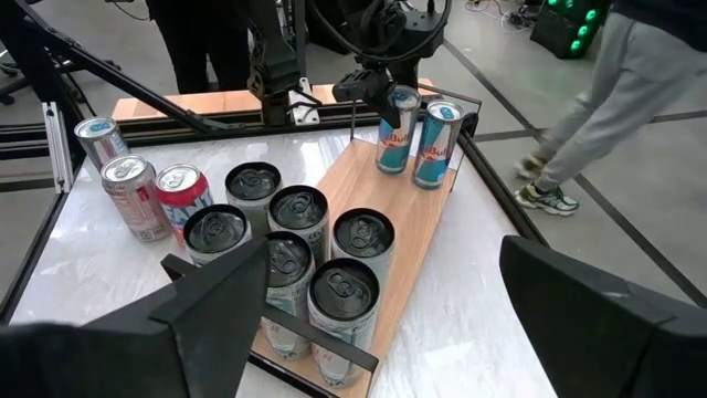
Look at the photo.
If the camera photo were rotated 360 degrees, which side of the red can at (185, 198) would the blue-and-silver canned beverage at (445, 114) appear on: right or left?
right
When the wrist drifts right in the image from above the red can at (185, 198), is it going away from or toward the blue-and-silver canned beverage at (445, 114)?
toward
